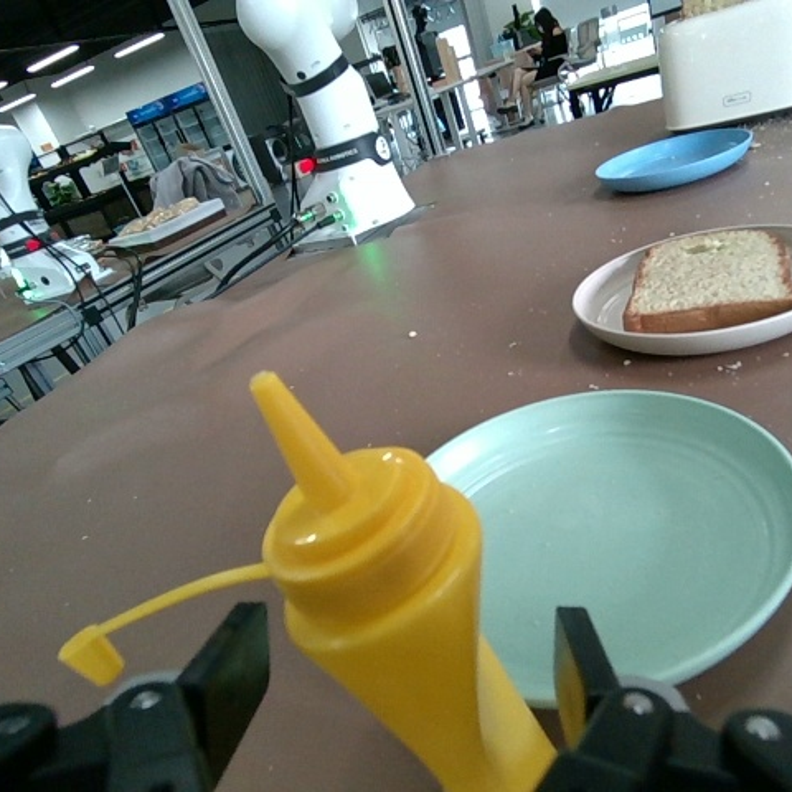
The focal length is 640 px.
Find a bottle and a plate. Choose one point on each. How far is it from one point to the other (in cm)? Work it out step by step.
Bottle: pixel (372, 543), depth ≈ 11.3 cm
Plate: pixel (649, 510), depth ≈ 30.7 cm
Offset in the image plane ≈ 11.1 cm
Depth offset = 30.7 - 11.3 = 19.4 cm
Straight-line distance = √(offset in the image plane² + depth offset²) = √(11.1² + 19.4²) = 22.4 cm
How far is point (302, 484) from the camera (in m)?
0.117
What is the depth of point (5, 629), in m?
0.388
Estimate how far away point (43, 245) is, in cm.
154.8
